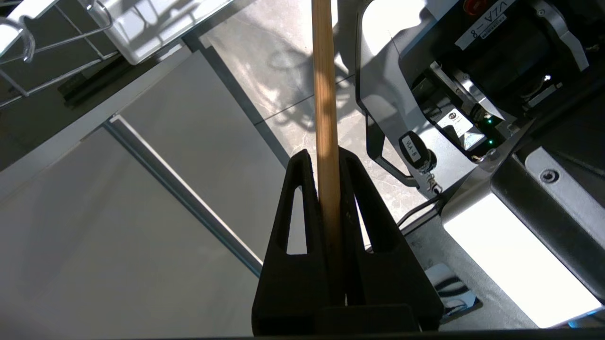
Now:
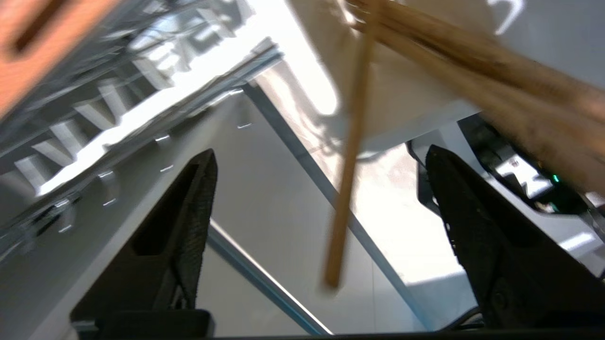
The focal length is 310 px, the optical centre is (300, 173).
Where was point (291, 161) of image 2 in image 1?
[246, 123]
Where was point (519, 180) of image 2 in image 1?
[457, 132]
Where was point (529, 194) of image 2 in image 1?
[466, 146]
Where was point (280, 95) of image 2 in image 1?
[235, 58]
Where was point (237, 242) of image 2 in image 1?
[183, 180]
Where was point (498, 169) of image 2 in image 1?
[438, 121]
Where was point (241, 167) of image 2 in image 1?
[191, 114]
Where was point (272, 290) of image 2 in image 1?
[221, 233]
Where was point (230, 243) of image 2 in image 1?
[176, 180]
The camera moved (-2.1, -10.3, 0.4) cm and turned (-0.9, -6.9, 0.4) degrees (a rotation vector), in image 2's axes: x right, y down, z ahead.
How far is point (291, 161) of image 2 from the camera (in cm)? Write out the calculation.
Same point in image 1: (246, 123)
Lens distortion: small
Corrected for the turn = (246, 123) rotated by (0.9, 6.9, -0.4) degrees = (283, 119)
Disparity in y = 119 - 161 = -42 px
Pixels from centre = 119 - 173 = -54 px
Depth = (focal length * move down - pixels from centre * move ahead) / disparity = (310 * (-10.3) - (-54) * 0.4) / (-42) = (-3193 - (-21.6)) / (-42) = -3171.4 / (-42) = 75.5 cm
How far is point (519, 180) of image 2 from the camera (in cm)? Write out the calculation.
Same point in image 1: (457, 132)
Lens distortion: small
Corrected for the turn = (457, 132) rotated by (0.9, 6.9, -0.4) degrees = (507, 123)
Disparity in y = 123 - 180 = -57 px
Pixels from centre = 123 - 173 = -50 px
Depth = (focal length * move down - pixels from centre * move ahead) / disparity = (310 * (-10.3) - (-50) * 0.4) / (-57) = (-3193 - (-20)) / (-57) = -3173 / (-57) = 55.7 cm
